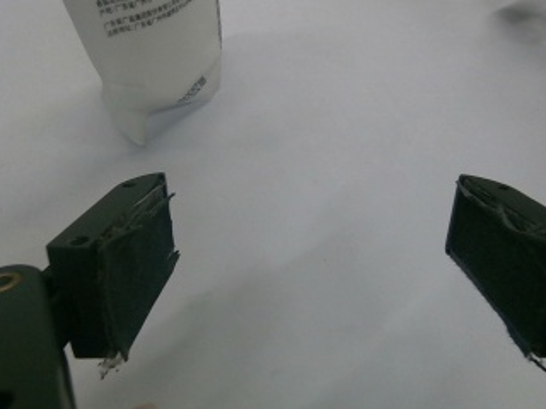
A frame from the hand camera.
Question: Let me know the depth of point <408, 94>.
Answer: 215 mm

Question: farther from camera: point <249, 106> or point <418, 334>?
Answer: point <249, 106>

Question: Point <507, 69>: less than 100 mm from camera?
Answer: nope

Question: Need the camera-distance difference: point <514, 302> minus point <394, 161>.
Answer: -107 mm

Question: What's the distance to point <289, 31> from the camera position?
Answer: 235 mm

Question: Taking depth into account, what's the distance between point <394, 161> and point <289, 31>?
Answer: 114 mm

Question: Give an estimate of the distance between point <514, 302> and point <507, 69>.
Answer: 226 mm

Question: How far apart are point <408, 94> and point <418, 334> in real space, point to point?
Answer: 140 mm

